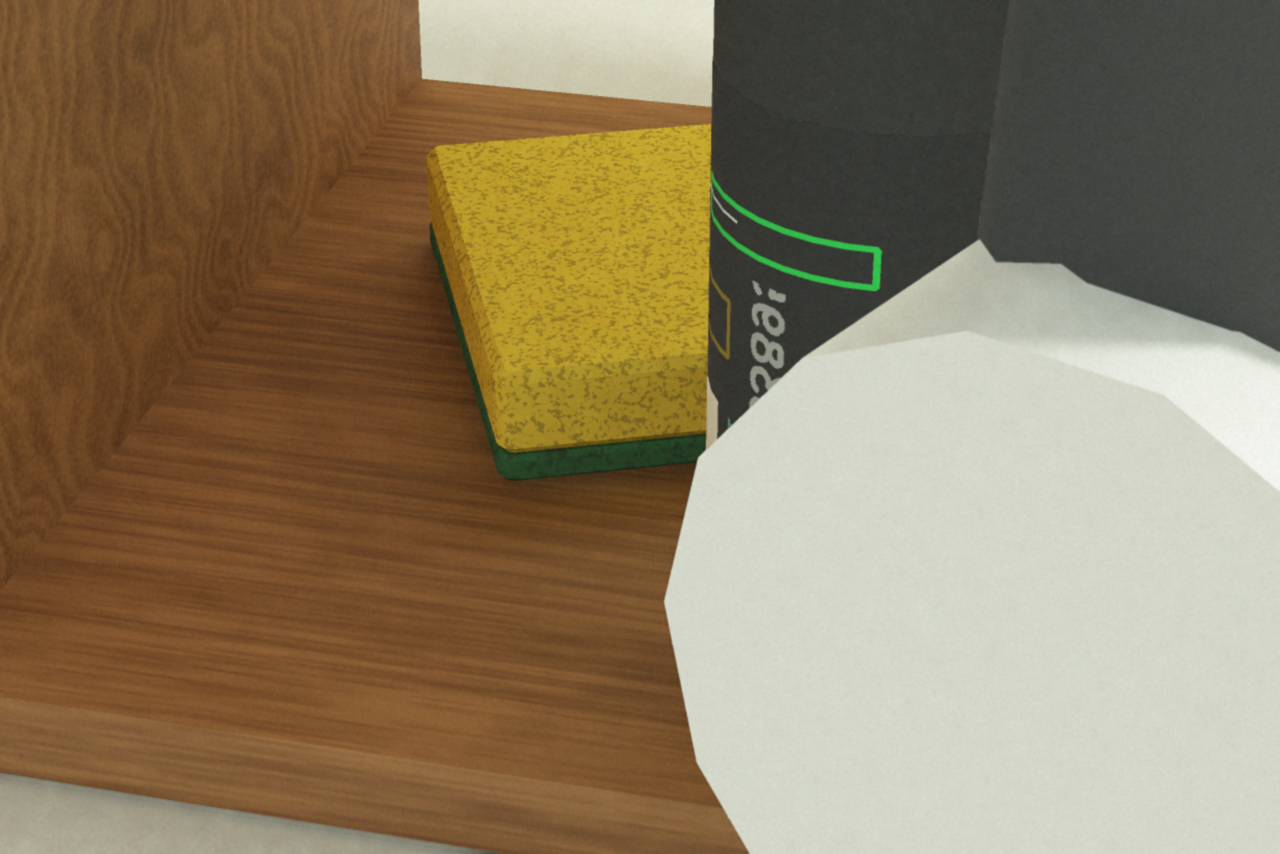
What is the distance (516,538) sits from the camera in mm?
496

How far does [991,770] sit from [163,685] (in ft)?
0.746

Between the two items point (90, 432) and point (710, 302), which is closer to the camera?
point (710, 302)

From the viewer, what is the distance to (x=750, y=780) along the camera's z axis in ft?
0.934

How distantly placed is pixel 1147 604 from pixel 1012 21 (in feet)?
0.204

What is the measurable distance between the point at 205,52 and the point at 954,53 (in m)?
0.223

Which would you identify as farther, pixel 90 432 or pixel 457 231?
pixel 457 231

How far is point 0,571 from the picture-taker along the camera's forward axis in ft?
1.571

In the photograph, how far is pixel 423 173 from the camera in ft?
2.100

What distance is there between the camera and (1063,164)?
249 mm

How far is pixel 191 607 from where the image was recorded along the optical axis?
1.559ft

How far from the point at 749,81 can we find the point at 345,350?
19.5 cm

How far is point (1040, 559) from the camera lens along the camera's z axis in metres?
0.246

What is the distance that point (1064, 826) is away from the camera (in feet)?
0.847

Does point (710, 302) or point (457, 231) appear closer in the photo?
point (710, 302)

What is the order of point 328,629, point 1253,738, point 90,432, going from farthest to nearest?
point 90,432, point 328,629, point 1253,738

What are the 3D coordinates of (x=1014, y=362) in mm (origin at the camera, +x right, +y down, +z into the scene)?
(35, -6, 238)

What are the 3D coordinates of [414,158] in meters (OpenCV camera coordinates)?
(-0.057, -0.067, 0.648)

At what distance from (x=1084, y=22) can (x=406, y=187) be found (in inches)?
15.95

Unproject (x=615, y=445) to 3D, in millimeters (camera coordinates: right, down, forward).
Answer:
(-5, 4, 514)

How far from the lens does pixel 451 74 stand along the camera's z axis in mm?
742

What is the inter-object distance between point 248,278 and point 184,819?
0.169 meters

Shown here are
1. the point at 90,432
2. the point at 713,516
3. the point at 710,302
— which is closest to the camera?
the point at 713,516
